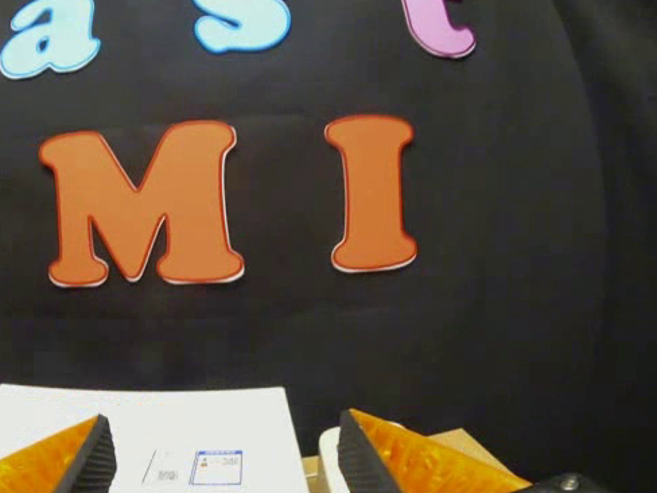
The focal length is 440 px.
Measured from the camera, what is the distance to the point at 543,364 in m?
0.794

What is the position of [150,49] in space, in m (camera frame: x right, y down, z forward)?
(-0.288, -0.396, 0.646)

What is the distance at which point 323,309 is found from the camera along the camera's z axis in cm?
71.7

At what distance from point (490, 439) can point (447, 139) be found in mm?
668

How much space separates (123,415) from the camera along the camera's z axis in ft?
1.235

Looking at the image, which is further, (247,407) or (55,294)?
(55,294)

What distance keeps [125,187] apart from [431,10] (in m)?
0.684

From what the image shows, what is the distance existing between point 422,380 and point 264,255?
38.2 cm

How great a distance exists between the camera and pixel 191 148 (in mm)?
662

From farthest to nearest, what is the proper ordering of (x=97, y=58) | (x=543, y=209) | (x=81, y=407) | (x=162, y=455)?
(x=543, y=209), (x=97, y=58), (x=81, y=407), (x=162, y=455)

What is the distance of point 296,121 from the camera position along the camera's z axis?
2.261ft

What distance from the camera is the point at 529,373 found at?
2.594ft

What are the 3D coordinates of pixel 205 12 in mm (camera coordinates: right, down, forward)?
(-192, -477, 658)

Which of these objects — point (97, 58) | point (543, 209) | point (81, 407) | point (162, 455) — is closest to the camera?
point (162, 455)

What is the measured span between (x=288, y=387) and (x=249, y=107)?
0.539 metres

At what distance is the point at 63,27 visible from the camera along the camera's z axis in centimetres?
61.7

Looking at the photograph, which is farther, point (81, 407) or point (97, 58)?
point (97, 58)

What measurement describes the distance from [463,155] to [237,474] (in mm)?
660

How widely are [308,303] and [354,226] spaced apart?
0.160 metres

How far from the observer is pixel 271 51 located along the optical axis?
0.678 meters

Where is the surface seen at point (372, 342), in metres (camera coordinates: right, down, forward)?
(0.079, 0.185, 0.733)

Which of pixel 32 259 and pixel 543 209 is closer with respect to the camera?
pixel 32 259

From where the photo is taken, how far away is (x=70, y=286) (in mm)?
650
